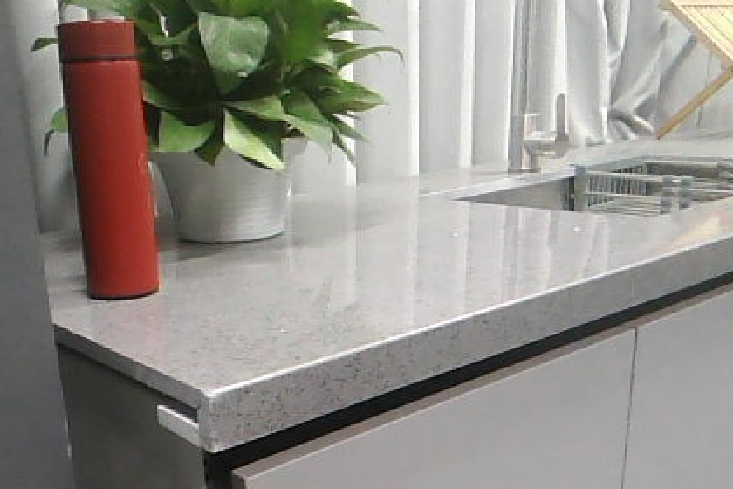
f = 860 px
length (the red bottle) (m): 0.247
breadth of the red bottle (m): 0.067
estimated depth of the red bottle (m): 0.775
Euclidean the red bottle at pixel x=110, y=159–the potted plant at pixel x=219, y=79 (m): 0.210
